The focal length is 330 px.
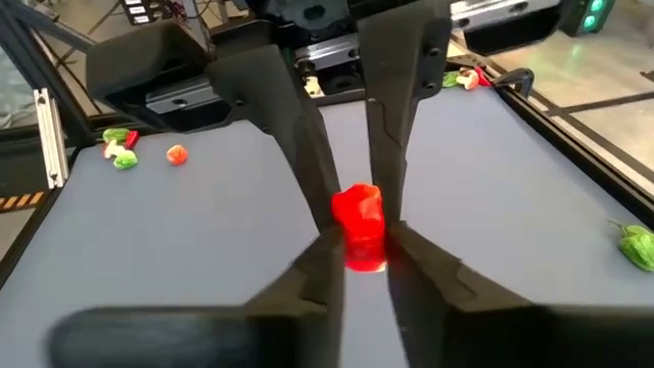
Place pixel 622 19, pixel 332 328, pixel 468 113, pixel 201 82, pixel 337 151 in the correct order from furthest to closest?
pixel 622 19, pixel 468 113, pixel 337 151, pixel 201 82, pixel 332 328

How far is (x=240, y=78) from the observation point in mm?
120

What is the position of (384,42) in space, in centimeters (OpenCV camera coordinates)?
(2.0, -4.8, 11.2)

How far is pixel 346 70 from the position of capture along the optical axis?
0.14 meters

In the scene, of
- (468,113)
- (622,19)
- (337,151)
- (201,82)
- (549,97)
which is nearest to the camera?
(201,82)

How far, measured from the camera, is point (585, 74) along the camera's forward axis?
7.709 ft

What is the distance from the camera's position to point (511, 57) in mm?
2623

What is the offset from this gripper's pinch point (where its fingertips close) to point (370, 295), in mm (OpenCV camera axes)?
(33, 94, 220)

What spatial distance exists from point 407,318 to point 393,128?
0.06 metres

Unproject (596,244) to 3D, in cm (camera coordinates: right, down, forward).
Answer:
(28.8, 6.6, 35.0)

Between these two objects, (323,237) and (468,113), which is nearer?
(323,237)

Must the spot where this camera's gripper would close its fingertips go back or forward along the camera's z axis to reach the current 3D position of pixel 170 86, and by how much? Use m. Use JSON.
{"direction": "forward", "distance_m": 0.028}

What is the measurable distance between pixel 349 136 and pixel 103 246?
365 millimetres

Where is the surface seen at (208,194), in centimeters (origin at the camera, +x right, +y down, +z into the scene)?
(-16.0, 1.6, 45.2)

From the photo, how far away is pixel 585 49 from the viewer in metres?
2.63

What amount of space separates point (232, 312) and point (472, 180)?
446 millimetres

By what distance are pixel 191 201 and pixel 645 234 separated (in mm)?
514

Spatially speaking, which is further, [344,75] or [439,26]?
[344,75]

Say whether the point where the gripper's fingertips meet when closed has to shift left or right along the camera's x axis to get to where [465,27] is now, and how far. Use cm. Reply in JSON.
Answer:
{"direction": "right", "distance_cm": 4.4}

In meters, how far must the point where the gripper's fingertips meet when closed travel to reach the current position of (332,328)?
0.04

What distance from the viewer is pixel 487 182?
428 millimetres

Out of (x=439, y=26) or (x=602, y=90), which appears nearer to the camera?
(x=439, y=26)

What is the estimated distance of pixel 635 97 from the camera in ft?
6.82

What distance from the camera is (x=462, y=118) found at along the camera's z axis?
21.12 inches

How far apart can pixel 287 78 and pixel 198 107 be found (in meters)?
0.06

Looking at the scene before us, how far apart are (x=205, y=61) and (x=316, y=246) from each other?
0.320 ft

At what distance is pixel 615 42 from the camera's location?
2.66 m
